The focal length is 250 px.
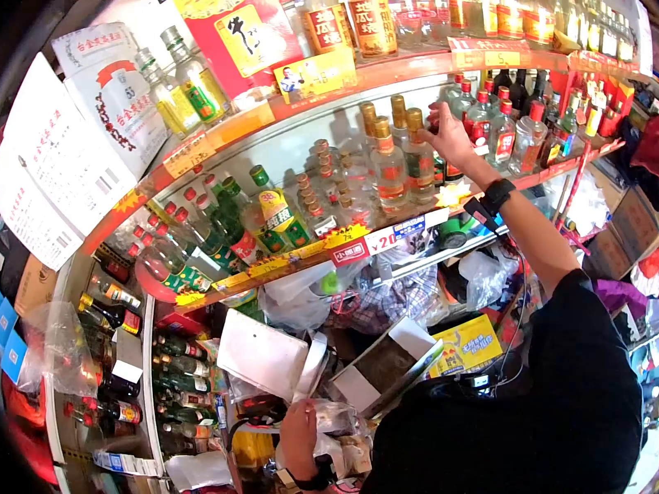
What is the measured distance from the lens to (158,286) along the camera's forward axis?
36.14 inches

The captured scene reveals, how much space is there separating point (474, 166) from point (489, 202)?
65 millimetres

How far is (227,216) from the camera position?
563 millimetres

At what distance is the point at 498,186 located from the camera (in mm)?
321

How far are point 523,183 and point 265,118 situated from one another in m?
0.74

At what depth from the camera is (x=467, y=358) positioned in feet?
3.72

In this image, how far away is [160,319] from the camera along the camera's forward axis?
38.77 inches

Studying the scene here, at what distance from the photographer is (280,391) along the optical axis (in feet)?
2.64

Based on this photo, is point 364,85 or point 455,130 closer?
point 364,85

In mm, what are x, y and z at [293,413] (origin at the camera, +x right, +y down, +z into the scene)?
(-86, 351, 451)

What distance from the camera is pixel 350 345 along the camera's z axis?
1042 millimetres

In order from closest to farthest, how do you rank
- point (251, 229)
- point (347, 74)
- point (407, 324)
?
point (347, 74)
point (251, 229)
point (407, 324)

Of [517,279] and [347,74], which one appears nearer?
[347,74]

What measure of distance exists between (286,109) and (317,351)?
69.9cm

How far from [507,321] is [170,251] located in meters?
1.59

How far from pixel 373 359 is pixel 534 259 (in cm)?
66.4

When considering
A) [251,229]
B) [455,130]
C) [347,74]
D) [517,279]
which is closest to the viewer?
[347,74]

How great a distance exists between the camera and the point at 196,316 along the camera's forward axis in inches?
44.15

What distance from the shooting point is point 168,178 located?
364mm

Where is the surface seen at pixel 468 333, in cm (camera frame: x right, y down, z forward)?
(77.7, 49.0, 121.9)

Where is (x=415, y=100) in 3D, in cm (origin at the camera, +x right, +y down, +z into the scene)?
(25.8, -46.8, 67.1)

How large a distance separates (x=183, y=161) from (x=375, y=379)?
2.659 ft
